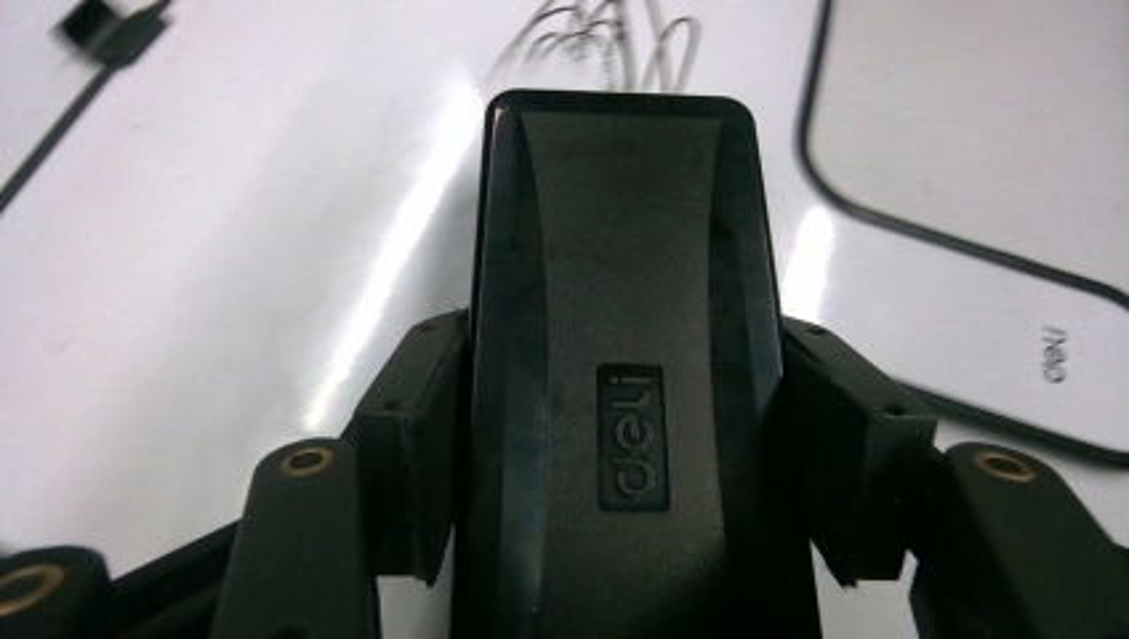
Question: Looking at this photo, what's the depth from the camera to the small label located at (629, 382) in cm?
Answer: 8.0

